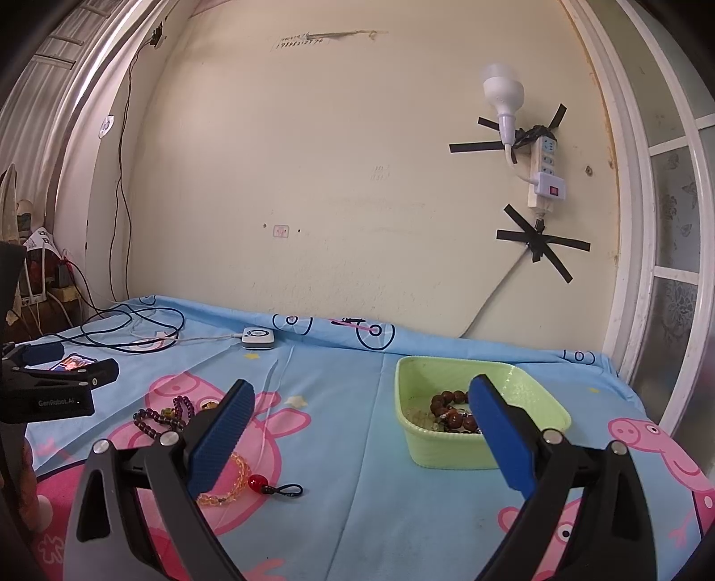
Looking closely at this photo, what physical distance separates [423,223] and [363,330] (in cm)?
22.2

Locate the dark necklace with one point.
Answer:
(158, 416)

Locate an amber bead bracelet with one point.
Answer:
(234, 480)

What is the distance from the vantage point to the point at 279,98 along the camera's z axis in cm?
45.9

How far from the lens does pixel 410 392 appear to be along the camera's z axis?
0.329m

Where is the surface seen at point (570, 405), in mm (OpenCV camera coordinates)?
(312, 146, 299)

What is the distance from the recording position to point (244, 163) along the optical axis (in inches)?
19.64

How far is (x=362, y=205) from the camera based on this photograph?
1.587ft

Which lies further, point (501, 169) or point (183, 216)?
point (183, 216)

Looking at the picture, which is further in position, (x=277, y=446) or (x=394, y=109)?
(x=394, y=109)

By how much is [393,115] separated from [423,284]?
13.23 inches

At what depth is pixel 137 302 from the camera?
1.819 ft

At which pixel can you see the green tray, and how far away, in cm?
(542, 404), 23.8 cm

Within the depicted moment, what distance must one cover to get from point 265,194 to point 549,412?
0.589m

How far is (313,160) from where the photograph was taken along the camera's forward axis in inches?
18.87

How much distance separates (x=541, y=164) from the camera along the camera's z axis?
1.219 ft

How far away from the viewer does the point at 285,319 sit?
503mm

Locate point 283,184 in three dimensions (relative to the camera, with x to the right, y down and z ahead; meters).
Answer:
(-0.152, -0.241, 0.497)

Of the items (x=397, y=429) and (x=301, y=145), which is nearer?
(x=397, y=429)

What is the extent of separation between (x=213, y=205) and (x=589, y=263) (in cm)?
83.0
